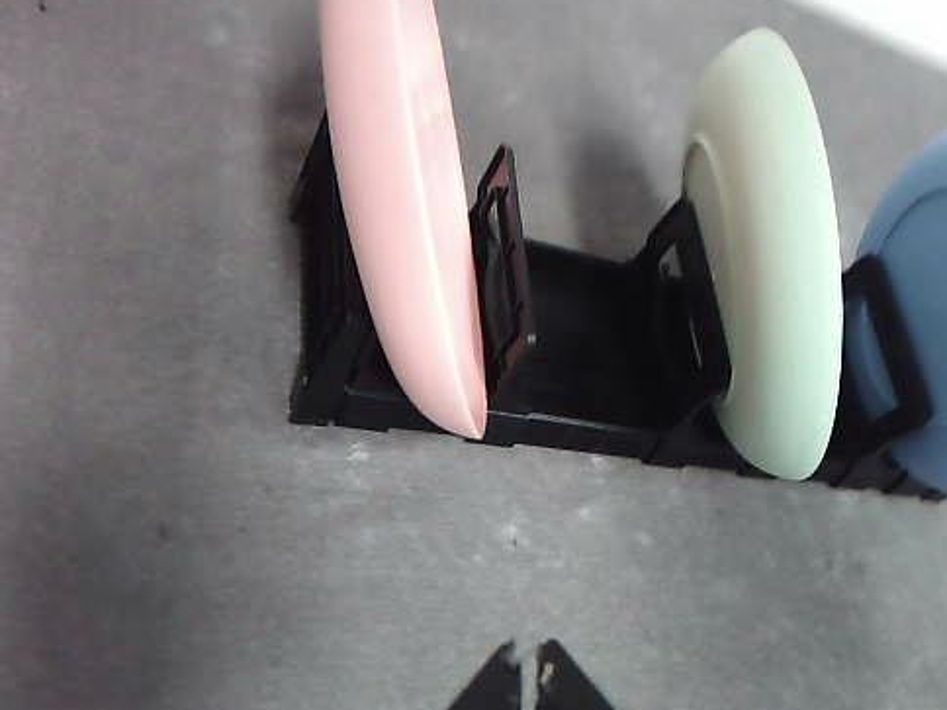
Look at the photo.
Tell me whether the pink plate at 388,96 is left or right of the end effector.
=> left
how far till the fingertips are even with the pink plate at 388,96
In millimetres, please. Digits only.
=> 158
